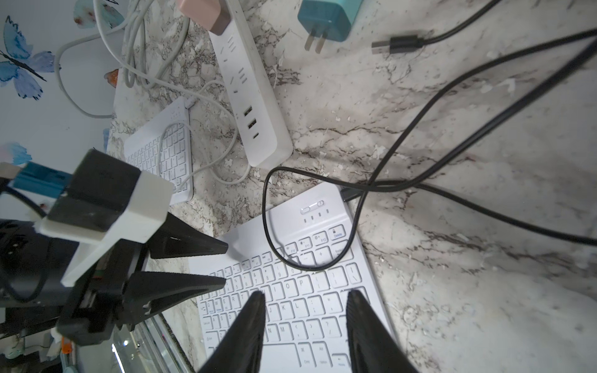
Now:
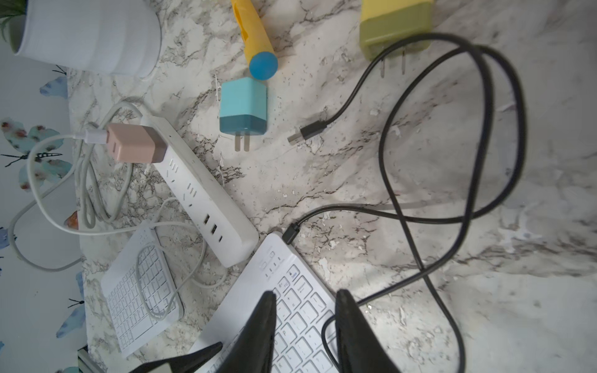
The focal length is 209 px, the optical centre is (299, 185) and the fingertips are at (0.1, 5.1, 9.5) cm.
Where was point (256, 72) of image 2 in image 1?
out of view
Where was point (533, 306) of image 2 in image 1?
[573, 328]
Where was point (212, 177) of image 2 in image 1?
[265, 74]
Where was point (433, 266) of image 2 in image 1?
[475, 248]
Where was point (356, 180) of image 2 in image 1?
[429, 128]
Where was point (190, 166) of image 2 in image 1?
[248, 50]
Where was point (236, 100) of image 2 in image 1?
out of view
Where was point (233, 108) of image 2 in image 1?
out of view
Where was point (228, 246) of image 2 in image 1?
[261, 146]
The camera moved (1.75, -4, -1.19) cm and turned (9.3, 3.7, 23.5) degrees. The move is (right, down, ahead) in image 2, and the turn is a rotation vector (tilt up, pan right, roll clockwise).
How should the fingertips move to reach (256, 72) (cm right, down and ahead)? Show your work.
In image 1: out of view, so can't triangulate
Estimated depth ≈ 17.8 cm
Right of the camera ≈ -3.7 cm
Down from the camera ≈ -9.0 cm
From the fingertips = (right, down, depth) - fingertips = (-3.7, -9.0, 17.8) - (0.1, 5.1, 9.5) = (-3.8, -14.1, 8.3) cm
If I closed now, would that point be between the fingertips? no
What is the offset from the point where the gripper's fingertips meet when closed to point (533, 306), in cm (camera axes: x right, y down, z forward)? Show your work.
In image 1: (573, 328)
Lens distortion: small
With the camera's turn undone = (573, 328) rotated by (-9.3, -3.7, -23.5) degrees = (598, 242)
Shift in x = 598 - 533 = 65 px
Pixels from centre = 598 - 299 = 299 px
Depth = (focal length × move right - pixels from centre × move ahead) / shift = (209 × 1.75 - 299 × (-1.19)) / 65 = (365.75 - (-355.81)) / 65 = 721.56 / 65 = 11.1 cm
Right of the camera ≈ 12.5 cm
Down from the camera ≈ 6.0 cm
From the fingertips = (right, down, depth) - fingertips = (12.5, 6.0, 11.1) - (0.1, 5.1, 9.5) = (12.4, 0.9, 1.6) cm
If I closed now, would that point be between the fingertips? no
